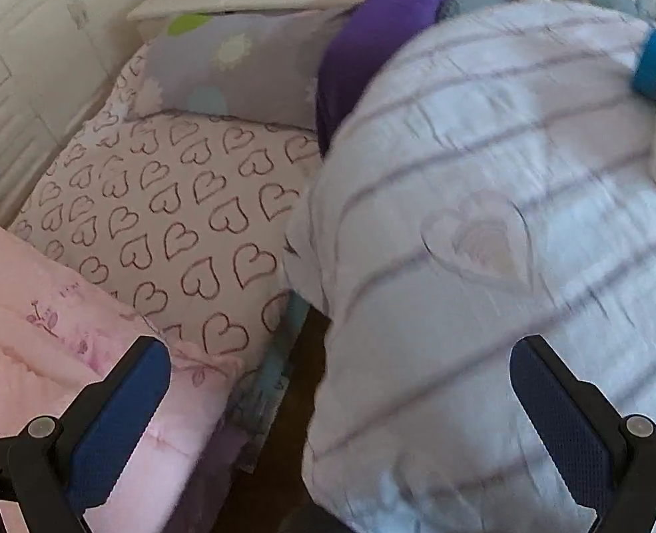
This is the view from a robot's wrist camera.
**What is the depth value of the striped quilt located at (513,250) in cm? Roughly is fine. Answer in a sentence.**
I'd say 21 centimeters.

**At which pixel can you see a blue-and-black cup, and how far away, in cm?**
The camera can't see the blue-and-black cup from here.

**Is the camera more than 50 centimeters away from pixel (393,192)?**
Nope.

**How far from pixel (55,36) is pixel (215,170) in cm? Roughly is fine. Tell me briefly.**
Looks like 112 centimeters.

